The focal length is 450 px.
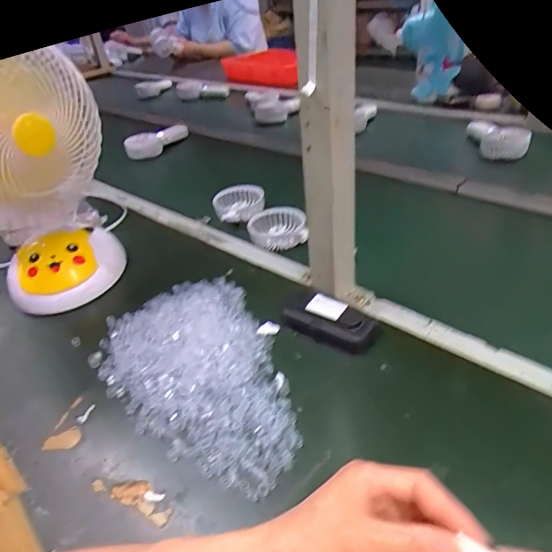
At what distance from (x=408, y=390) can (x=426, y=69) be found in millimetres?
1080

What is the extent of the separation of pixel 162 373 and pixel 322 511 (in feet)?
0.806

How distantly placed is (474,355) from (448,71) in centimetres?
100.9

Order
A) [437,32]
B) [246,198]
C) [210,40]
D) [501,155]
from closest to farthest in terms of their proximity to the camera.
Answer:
[246,198], [501,155], [437,32], [210,40]

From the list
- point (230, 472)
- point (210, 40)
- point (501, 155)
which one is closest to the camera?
point (230, 472)

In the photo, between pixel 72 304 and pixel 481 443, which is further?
pixel 72 304

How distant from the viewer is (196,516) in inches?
13.94

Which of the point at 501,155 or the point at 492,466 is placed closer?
the point at 492,466

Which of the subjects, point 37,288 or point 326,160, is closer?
point 326,160

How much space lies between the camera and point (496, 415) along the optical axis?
39.7 cm

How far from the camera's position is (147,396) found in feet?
1.467

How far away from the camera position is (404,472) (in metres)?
0.278

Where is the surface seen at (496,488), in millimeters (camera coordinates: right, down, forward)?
(186, 179, 377)

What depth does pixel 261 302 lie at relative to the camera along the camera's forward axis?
54.7 cm

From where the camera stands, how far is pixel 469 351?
1.544 ft

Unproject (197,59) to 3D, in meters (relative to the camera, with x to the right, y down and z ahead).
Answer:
(-0.418, -1.155, 2.384)

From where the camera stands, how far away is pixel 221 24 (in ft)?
6.725

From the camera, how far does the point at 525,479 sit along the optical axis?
372mm

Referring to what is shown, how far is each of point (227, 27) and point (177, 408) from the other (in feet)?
6.737

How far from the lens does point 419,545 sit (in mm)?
246

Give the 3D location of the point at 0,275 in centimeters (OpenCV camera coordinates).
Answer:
(-41.6, -0.2, 67.7)

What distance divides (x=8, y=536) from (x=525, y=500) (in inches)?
16.71

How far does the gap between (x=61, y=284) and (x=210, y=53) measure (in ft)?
7.218
